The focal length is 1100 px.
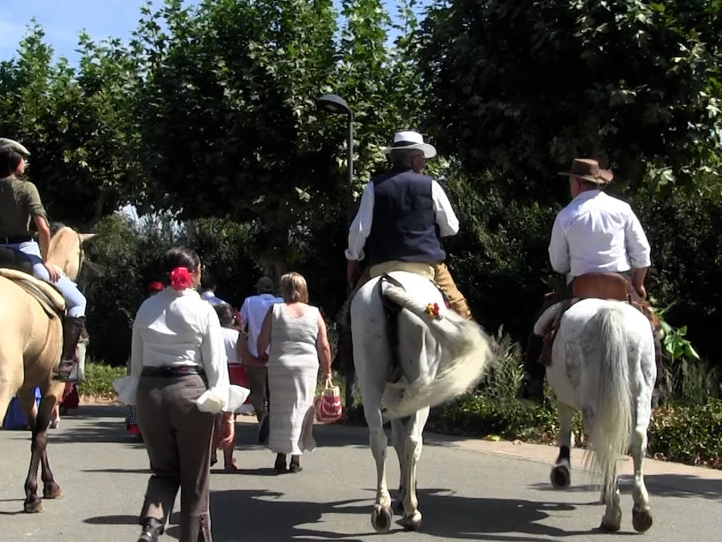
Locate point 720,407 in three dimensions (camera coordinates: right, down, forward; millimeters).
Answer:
(3781, 1438, 11610)

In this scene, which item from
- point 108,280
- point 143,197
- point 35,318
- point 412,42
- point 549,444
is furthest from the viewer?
point 108,280

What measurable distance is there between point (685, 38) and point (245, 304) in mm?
5967

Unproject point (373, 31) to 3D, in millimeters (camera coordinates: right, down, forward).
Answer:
(233, -4351, 19905)

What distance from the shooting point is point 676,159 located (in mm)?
13566

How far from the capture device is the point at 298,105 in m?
19.0

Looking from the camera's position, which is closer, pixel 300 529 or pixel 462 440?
pixel 300 529

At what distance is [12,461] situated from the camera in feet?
38.8

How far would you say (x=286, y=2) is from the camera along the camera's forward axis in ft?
63.7

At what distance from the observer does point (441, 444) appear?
13049 millimetres

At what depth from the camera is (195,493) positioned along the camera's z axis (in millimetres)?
6177

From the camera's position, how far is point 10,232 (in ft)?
29.4

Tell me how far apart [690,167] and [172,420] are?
941 centimetres

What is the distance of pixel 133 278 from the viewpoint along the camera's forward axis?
35.5m

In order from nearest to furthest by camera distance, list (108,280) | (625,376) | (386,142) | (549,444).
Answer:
(625,376)
(549,444)
(386,142)
(108,280)

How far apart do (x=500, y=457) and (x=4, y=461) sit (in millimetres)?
5347

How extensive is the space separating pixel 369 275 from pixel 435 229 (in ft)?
2.08

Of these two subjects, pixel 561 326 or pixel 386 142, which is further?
pixel 386 142

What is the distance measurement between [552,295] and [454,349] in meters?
1.31

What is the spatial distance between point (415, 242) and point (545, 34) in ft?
19.1

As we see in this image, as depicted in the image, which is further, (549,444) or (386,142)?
(386,142)

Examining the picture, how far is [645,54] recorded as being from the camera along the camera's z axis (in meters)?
12.8

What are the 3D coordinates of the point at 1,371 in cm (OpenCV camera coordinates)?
(-253, 71, 770)
